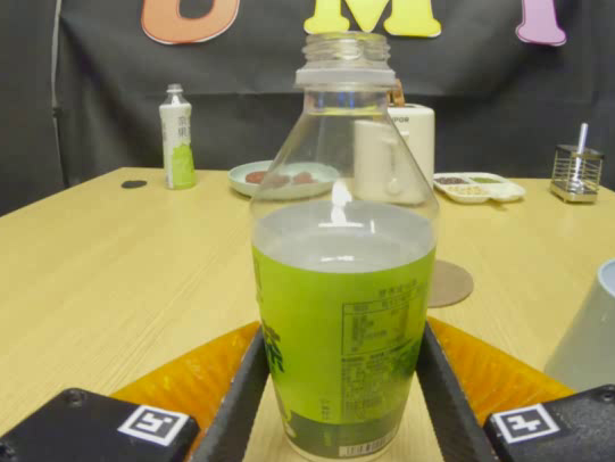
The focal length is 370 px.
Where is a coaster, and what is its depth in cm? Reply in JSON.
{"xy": [450, 288], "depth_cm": 31.0}
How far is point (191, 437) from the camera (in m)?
0.063
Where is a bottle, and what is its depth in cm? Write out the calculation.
Pixel: (343, 205)
Edge pixels: (252, 249), (434, 249)
Size in pixels = 434 - 252 = 182 px
Actual size ≈ 5.6 cm
Depth = focal length × actual size / size in pixels = 370 × 5.6 / 182 = 11.4 cm
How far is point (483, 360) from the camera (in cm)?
10.5
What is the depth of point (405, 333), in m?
0.110
